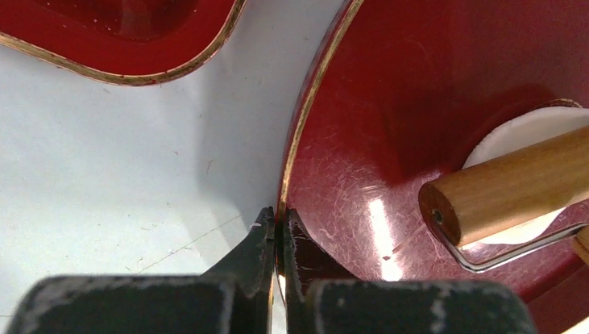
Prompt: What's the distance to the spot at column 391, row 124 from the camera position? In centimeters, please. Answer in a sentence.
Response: The spot at column 391, row 124 sits about 14.4 centimeters away.

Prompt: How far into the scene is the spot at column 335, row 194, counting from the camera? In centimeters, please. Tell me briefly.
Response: Approximately 15.2 centimeters.

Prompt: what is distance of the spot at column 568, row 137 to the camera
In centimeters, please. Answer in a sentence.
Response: It's 14.5 centimeters away.

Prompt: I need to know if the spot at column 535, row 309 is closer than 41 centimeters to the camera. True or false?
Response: True

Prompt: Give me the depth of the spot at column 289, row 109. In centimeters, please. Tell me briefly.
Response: About 13.5 centimeters from the camera.

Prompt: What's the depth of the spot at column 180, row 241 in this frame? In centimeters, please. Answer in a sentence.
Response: It's about 14.6 centimeters away.

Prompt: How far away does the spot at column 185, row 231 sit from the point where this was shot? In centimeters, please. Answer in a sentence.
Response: The depth is 14.5 centimeters.

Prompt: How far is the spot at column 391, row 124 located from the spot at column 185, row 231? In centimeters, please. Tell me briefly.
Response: Roughly 9.7 centimeters in a straight line.

